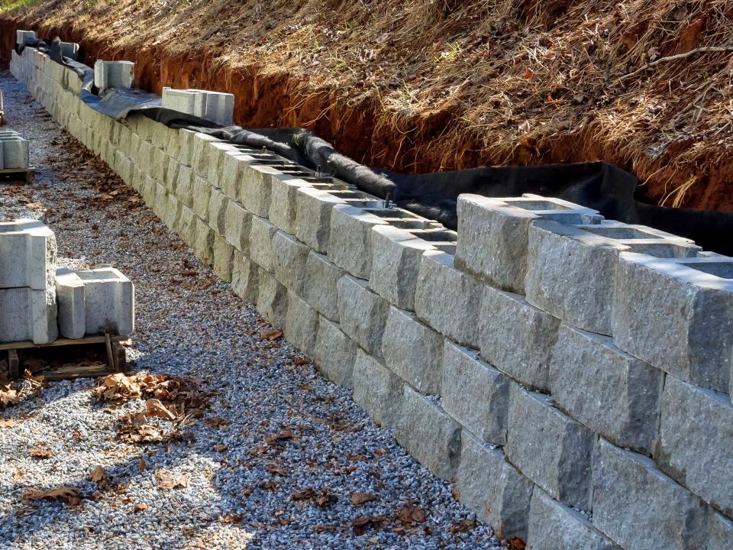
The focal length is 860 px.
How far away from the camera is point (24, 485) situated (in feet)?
15.8

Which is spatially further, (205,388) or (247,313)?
(247,313)

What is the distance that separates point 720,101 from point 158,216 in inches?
302

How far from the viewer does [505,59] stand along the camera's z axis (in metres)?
7.91

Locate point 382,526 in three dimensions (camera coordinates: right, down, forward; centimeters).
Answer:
(9, 133, 452)

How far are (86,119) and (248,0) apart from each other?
383 centimetres

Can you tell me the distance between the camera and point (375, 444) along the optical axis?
17.7 ft

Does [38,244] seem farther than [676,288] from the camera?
Yes

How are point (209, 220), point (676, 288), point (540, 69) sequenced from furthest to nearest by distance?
point (209, 220) → point (540, 69) → point (676, 288)

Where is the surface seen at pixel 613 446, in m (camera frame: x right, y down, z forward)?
(1.01, 0.70, 3.52)

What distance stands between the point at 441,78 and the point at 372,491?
4.72m

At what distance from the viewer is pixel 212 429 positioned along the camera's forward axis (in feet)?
18.6

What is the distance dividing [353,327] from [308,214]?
1.10m

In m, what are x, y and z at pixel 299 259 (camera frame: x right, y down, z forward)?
(-0.53, -0.13, 6.86)

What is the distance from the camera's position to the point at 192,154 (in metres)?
9.68

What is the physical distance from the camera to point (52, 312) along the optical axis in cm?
630

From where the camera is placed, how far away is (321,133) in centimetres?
943

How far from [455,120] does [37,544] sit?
488 cm

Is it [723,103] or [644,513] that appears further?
[723,103]

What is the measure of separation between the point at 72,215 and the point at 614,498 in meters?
9.71

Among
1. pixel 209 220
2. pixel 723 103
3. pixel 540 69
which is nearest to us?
pixel 723 103

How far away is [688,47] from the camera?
648 cm

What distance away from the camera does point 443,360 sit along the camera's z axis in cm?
481
